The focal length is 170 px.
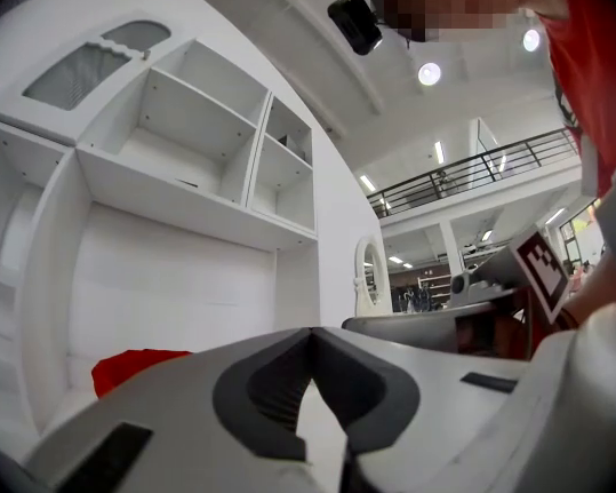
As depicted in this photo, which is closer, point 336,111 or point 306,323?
point 306,323

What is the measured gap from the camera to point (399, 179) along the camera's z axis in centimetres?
465.2

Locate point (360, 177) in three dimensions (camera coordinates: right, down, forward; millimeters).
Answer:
(1562, -2028, 4823)

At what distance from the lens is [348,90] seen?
315.9 cm

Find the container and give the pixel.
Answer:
(136,366)

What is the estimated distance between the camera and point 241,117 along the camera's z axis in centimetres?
43.5

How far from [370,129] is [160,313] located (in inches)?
202.29

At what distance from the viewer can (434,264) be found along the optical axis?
5.308 meters

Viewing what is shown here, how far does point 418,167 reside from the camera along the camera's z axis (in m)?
4.283

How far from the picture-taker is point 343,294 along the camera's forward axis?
1.050m

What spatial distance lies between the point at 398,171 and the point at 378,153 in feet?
2.655

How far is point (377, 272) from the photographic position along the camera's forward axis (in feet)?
5.275

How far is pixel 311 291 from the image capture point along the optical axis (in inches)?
21.64

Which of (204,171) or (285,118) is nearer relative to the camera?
(204,171)

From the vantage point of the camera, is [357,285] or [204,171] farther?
[357,285]

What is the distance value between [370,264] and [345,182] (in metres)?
0.819

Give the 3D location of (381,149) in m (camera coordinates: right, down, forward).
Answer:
(1.975, -2.603, 4.113)

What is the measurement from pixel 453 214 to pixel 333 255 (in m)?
3.127
